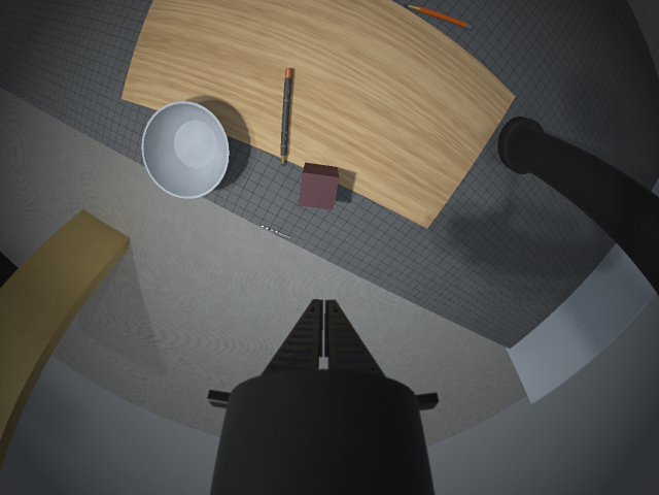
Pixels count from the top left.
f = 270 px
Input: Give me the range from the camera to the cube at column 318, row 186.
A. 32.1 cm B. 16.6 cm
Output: A
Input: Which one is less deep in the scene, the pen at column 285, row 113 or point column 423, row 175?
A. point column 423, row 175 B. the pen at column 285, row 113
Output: B
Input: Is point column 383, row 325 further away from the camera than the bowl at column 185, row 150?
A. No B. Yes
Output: B
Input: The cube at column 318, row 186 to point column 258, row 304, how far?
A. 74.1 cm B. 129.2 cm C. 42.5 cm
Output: B
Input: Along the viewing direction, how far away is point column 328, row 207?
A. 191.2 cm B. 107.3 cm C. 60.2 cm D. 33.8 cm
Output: D
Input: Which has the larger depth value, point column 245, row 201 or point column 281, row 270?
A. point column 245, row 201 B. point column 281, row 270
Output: B
